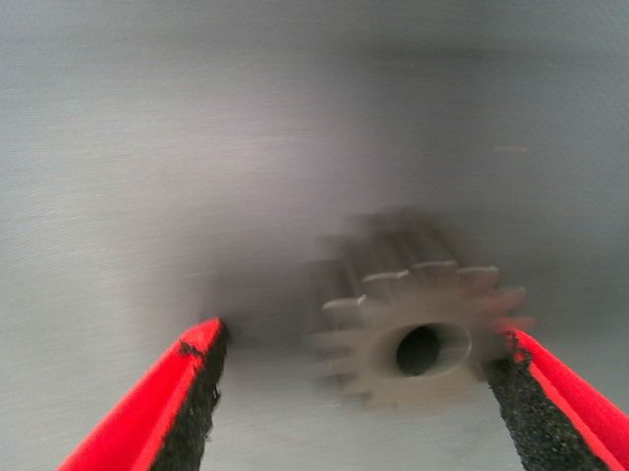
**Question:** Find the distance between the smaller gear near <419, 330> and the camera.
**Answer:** 7.8 cm

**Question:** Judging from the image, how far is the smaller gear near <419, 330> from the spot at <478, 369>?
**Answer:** 1.7 cm

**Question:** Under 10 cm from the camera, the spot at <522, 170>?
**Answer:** yes

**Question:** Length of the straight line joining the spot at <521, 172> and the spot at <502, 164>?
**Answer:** 0.5 cm

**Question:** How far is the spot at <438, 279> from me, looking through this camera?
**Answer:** 7.2 cm

